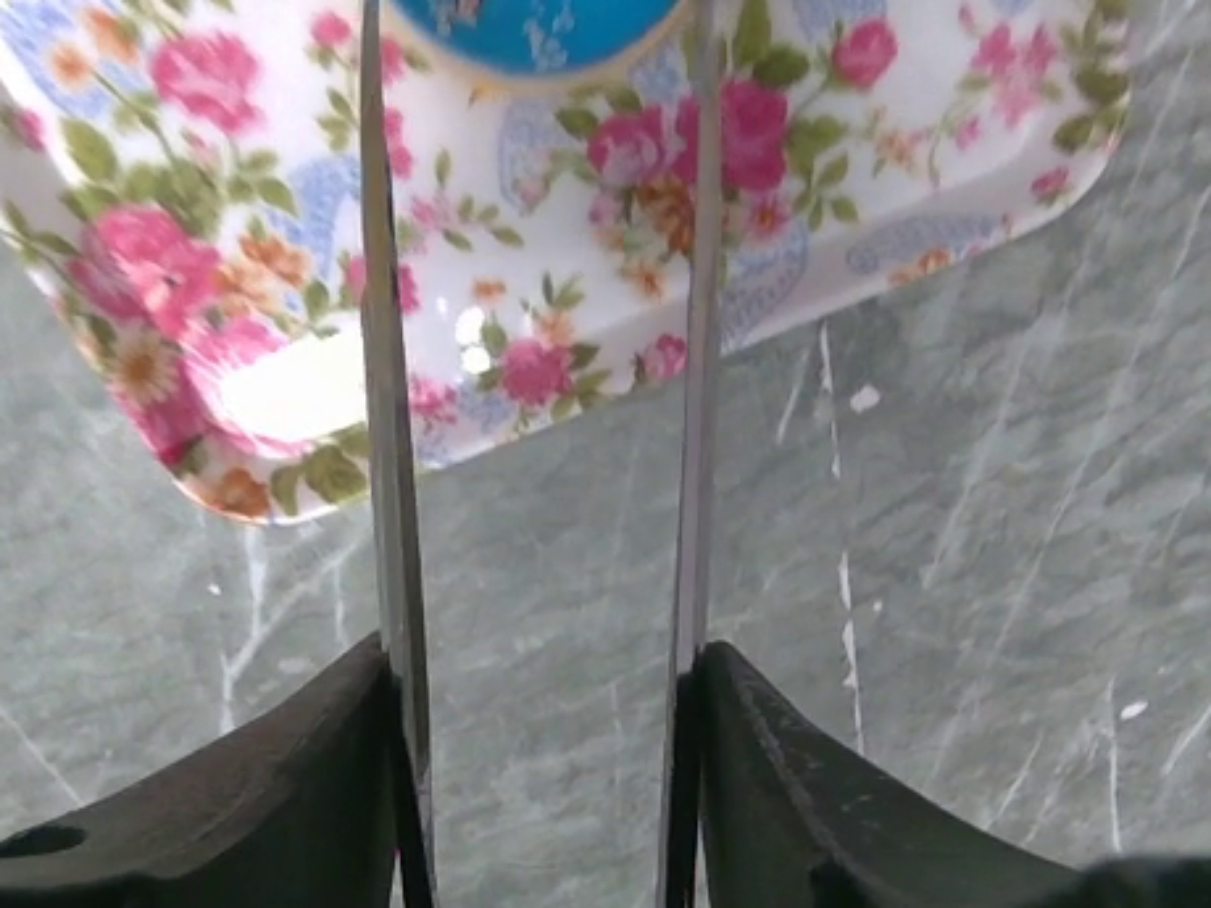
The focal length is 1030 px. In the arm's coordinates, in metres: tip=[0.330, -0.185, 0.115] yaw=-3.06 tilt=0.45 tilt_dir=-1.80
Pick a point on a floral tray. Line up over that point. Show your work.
Floral tray: at (132, 64)
Spot straight below the gripper: (521, 444)
Gap right in the image ≈ -0.071 m
Gap up in the image ≈ 0.076 m
Image right, in the arm's axes = (cos(yaw), sin(yaw)) = (cos(-3.06), sin(-3.06)) = (-0.997, -0.082)
Image up, in the arm's axes = (-sin(yaw), cos(yaw)) = (0.082, -0.997)
Move = gap right * image right + gap up * image up = -0.071 * (-0.997, -0.082) + 0.076 * (0.082, -0.997) = (0.077, -0.070) m
Goal = tip + move = (0.330, -0.185) + (0.077, -0.070) = (0.407, -0.255) m
Length of the move = sqrt(0.077^2 + (-0.070)^2) = 0.104 m
Lined up already (within 0.02 m)? 0.104 >= 0.02, so no
